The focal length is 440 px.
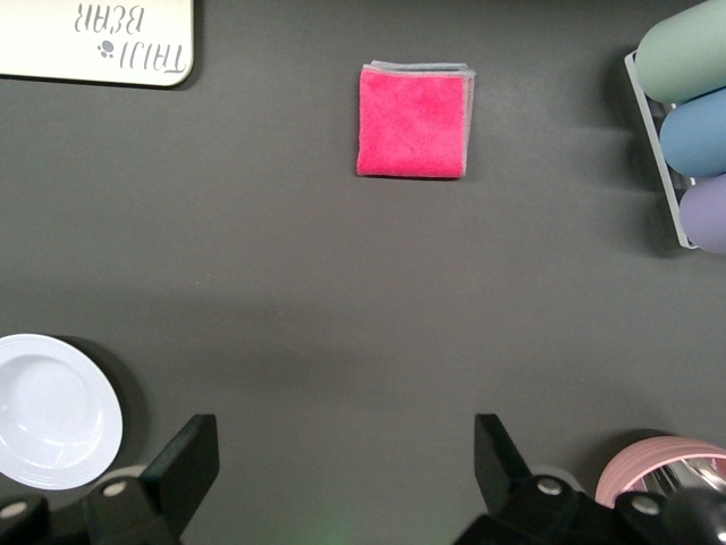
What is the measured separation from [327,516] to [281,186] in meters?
0.445

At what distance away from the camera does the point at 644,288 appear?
0.509m

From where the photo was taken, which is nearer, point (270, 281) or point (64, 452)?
point (270, 281)

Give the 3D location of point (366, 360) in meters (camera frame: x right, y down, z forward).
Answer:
(0.000, 0.108, 0.552)

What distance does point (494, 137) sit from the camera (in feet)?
1.608

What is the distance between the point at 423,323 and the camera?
53.7 cm

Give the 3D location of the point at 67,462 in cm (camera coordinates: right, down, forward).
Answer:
(-40.6, 25.5, 58.9)

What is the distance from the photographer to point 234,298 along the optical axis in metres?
0.551

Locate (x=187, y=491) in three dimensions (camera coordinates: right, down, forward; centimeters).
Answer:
(-5.3, 6.4, 12.9)

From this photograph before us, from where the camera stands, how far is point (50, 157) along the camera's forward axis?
1.760 ft

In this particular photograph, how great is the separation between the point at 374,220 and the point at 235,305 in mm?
206

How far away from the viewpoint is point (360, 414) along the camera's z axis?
567 mm

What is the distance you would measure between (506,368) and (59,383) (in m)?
0.586

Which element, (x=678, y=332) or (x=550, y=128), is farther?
(x=678, y=332)

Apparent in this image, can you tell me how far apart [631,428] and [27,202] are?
809mm

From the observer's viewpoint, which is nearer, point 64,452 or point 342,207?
point 342,207

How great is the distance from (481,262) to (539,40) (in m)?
0.248

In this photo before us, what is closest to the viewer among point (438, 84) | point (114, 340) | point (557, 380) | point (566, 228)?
point (438, 84)

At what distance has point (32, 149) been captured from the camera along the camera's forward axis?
1.760ft

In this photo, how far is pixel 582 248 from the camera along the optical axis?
1.658 feet

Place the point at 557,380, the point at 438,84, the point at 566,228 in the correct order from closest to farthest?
the point at 438,84, the point at 566,228, the point at 557,380

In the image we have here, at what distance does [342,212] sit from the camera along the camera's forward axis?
52.0cm

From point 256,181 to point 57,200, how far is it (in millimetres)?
261
